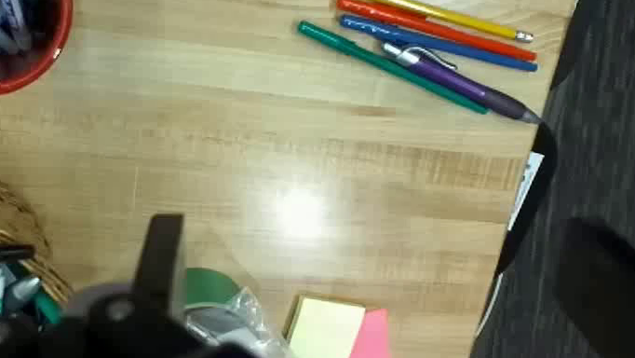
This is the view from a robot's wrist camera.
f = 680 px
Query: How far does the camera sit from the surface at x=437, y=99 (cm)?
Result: 48.8 cm
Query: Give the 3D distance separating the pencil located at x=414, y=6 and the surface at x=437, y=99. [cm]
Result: 7.0 cm
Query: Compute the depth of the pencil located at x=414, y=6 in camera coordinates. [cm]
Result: 45.3 cm
